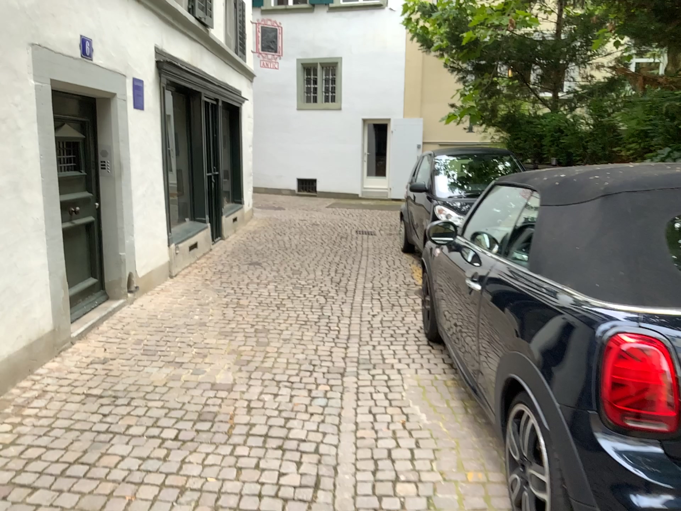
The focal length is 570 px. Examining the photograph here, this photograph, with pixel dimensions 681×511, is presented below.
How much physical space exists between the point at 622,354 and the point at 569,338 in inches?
8.2

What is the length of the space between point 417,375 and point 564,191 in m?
1.90

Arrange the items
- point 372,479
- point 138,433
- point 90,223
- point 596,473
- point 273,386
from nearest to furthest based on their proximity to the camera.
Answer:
point 596,473 → point 372,479 → point 138,433 → point 273,386 → point 90,223

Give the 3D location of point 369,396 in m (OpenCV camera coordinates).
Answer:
(0.22, 0.88, 3.58)

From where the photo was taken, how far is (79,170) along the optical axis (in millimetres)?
4469

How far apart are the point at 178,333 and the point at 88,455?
1.95 meters

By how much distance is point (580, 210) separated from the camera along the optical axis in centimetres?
227

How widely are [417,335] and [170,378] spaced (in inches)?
82.1

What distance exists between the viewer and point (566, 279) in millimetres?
2143

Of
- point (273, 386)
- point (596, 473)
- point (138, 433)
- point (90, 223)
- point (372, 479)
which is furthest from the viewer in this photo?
point (90, 223)

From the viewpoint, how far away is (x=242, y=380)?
12.3ft

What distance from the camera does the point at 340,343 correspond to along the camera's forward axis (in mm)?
4570

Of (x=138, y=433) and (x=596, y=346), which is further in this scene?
(x=138, y=433)

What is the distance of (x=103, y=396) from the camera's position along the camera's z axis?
3426 mm

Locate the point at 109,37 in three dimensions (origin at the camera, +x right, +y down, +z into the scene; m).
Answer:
(-1.86, -1.80, 4.70)

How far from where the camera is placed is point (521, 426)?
2.28m

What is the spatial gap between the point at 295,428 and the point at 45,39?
9.54ft

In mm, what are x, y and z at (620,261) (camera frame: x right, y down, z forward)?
(962, 17, 1921)

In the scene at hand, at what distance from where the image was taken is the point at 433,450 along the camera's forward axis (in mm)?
2908

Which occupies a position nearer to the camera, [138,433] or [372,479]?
[372,479]

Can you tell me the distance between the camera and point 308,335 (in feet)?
15.5

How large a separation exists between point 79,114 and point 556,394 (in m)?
4.06
